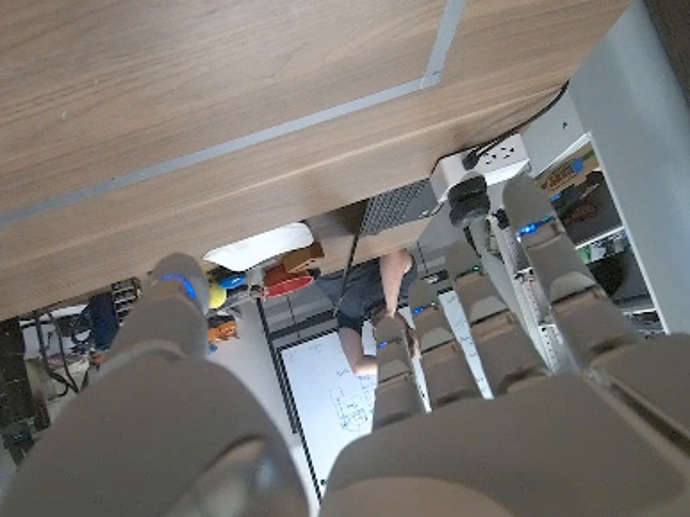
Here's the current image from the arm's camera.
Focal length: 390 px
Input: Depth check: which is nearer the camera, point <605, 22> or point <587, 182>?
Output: Looks like point <605, 22>.
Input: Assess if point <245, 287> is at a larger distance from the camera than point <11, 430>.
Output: Yep
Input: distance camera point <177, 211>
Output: It's roughly 20.0 inches from the lens.
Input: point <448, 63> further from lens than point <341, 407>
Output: Nope
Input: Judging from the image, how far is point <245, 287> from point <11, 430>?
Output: Looks like 22.0 inches.
